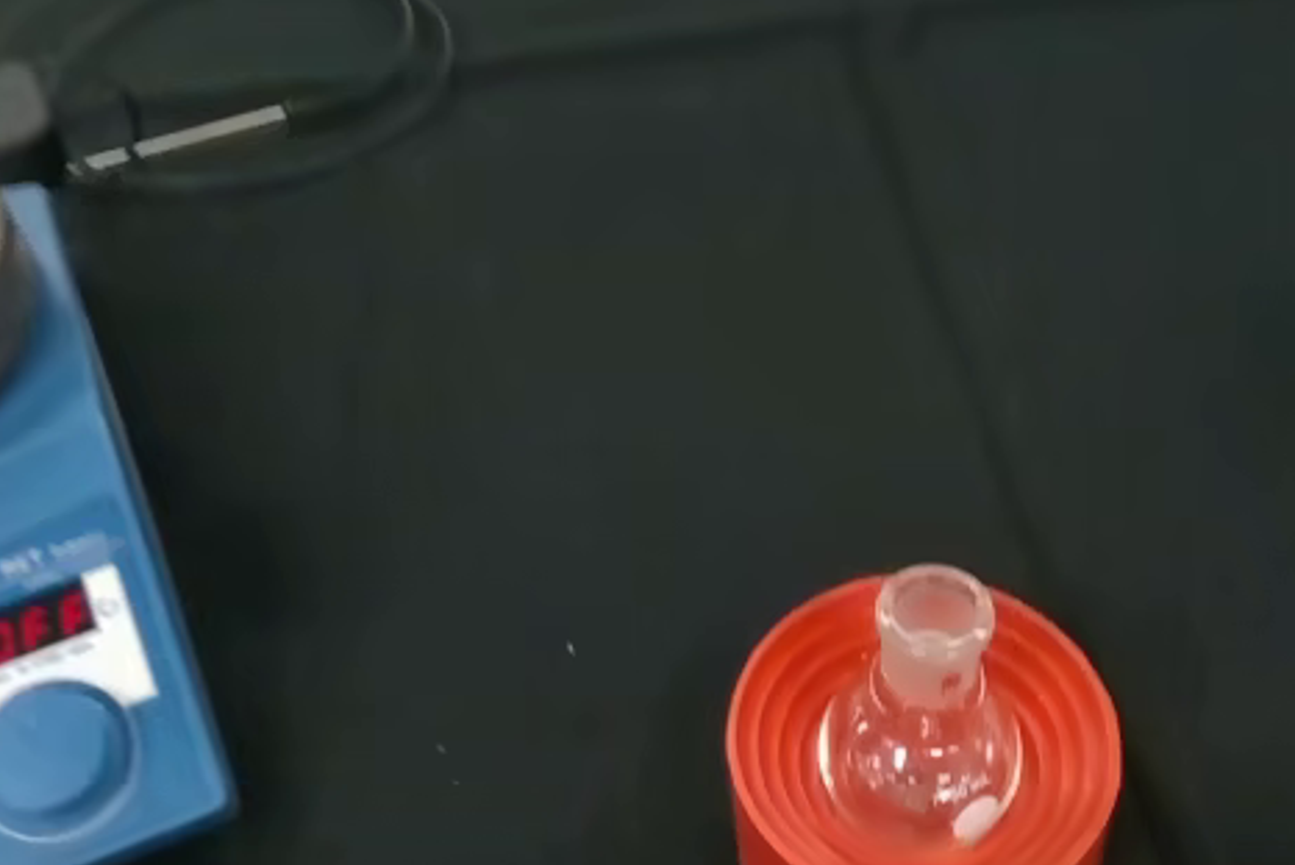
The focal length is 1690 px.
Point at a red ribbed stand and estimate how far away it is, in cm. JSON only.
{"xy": [924, 844], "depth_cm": 40.6}
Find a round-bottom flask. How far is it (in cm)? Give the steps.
Pixel: (921, 735)
Edge pixels: (832, 705), (999, 705)
Apparent size = 999 - 832 = 167 px
Actual size: about 4.1 cm
Depth = focal length * actual size / apparent size = 1690 * 4.1 / 167 = 41.5 cm
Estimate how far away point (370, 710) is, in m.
0.483
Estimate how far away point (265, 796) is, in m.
0.465
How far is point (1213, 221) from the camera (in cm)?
60.6
